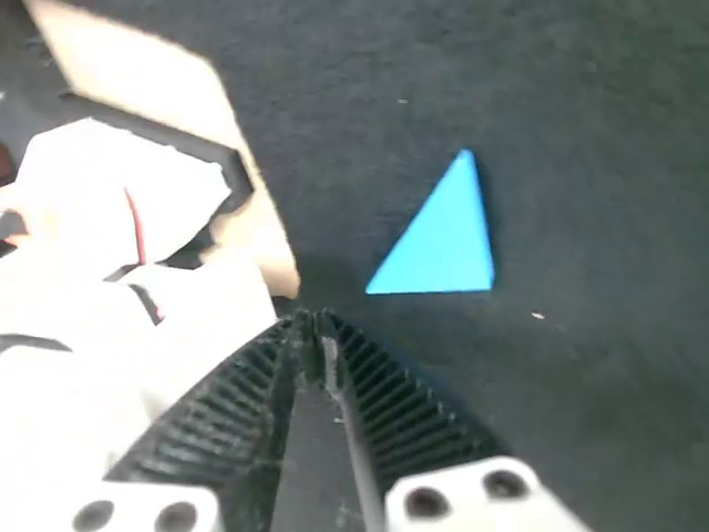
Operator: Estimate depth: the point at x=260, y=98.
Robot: Looks like 143 mm.
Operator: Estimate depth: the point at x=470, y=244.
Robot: Looks like 143 mm.
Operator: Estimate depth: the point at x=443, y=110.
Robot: Looks like 125 mm.
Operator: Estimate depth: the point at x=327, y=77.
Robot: Looks like 131 mm.
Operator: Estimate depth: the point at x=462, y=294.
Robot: Looks like 154 mm.
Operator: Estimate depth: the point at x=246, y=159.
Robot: Looks like 166 mm.
